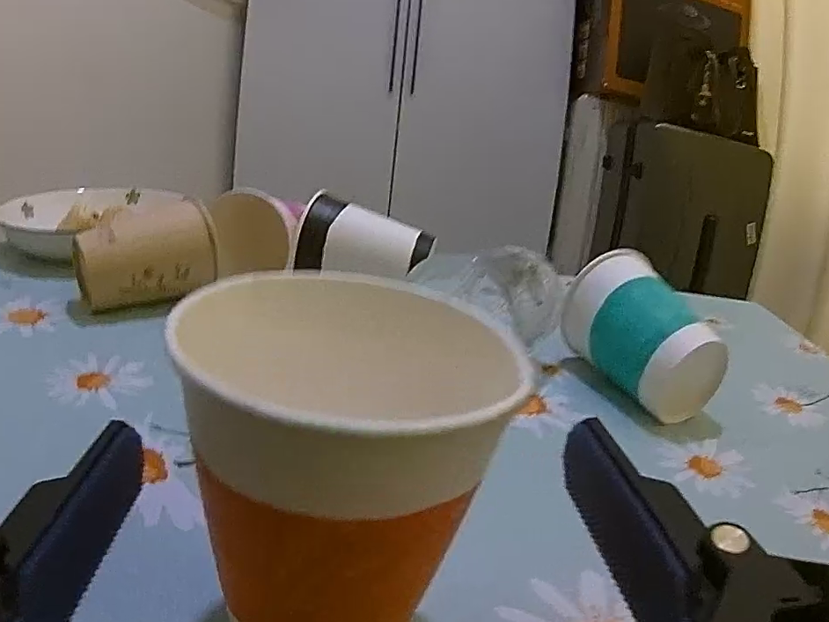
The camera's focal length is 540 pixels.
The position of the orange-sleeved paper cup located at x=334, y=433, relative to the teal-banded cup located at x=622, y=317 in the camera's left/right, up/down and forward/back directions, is 15.1 cm to the left, 0.3 cm down and 18.9 cm back.
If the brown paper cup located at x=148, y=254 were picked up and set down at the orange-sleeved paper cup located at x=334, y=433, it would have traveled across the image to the right.
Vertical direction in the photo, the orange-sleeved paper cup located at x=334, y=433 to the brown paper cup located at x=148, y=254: up.
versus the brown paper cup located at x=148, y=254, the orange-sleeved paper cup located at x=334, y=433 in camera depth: closer
